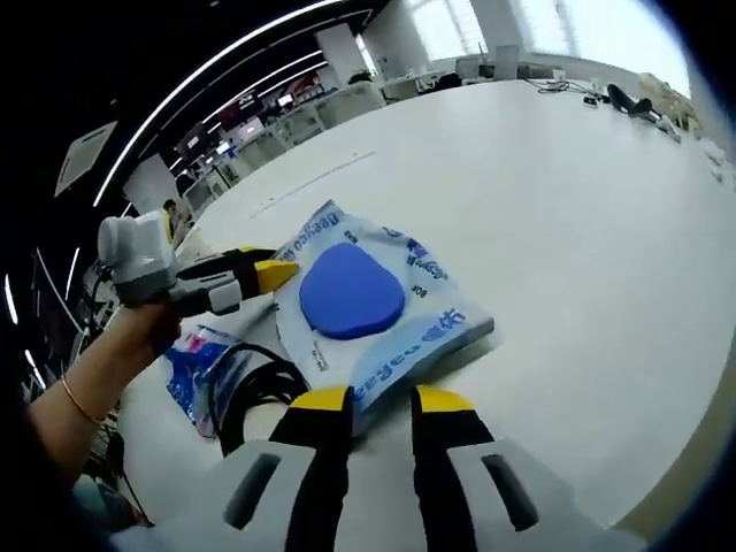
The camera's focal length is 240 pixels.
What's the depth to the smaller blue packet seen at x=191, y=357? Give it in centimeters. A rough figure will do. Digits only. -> 21
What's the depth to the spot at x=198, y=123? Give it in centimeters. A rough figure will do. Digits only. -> 205
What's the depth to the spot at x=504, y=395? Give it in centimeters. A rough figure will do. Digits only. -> 11
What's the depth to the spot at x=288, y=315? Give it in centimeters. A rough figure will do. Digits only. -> 19
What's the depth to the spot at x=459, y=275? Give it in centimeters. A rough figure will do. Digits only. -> 17
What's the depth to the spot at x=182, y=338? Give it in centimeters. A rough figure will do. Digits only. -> 27
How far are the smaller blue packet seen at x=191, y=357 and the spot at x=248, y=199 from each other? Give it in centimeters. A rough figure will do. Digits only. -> 50
